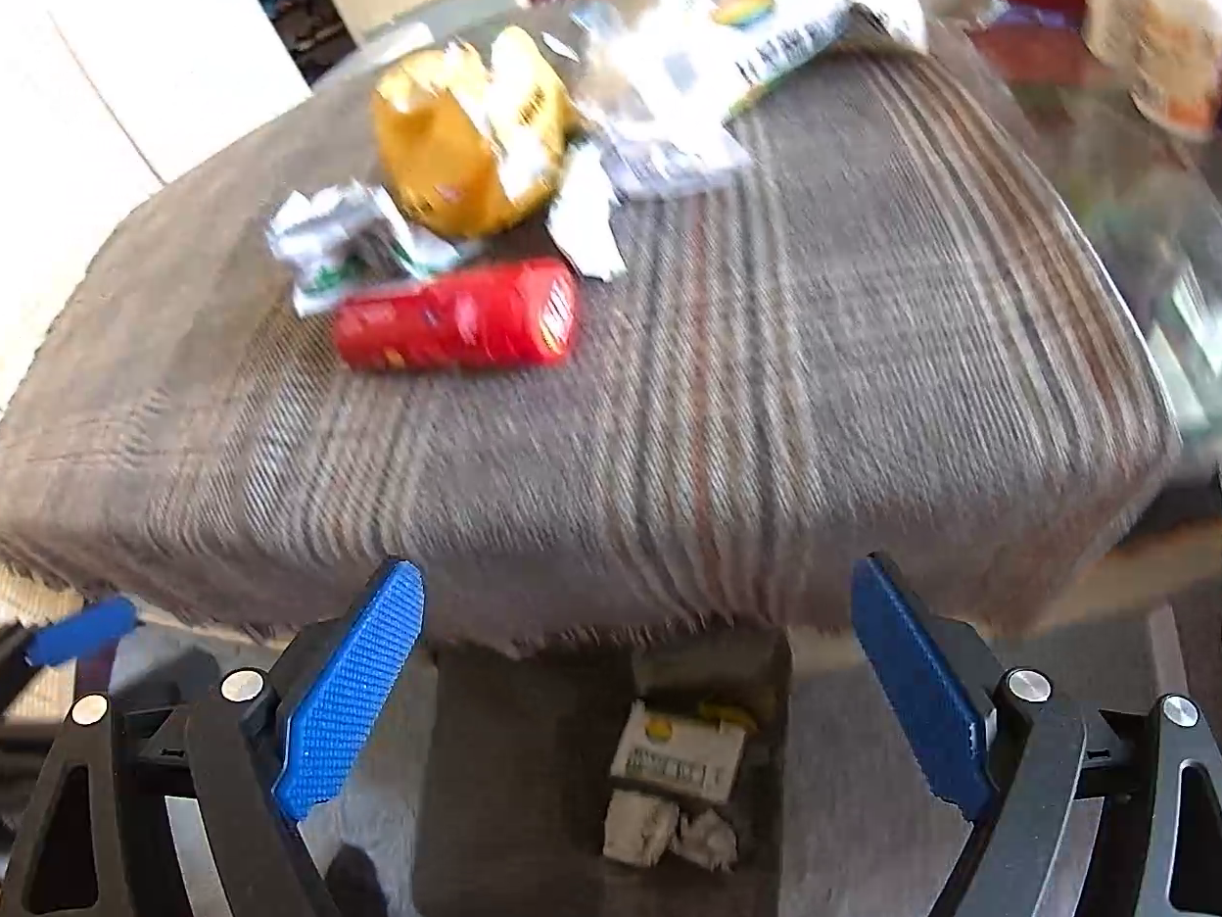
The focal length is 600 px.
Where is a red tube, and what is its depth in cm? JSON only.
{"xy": [458, 316], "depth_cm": 18.4}
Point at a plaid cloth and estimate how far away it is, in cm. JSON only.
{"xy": [730, 368], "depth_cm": 17.5}
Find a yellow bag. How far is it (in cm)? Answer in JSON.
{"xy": [466, 133], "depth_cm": 17.3}
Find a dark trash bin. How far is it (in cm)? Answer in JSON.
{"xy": [525, 790], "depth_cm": 44.2}
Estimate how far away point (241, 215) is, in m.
0.39
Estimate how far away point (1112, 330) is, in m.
0.14
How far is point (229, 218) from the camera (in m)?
0.40
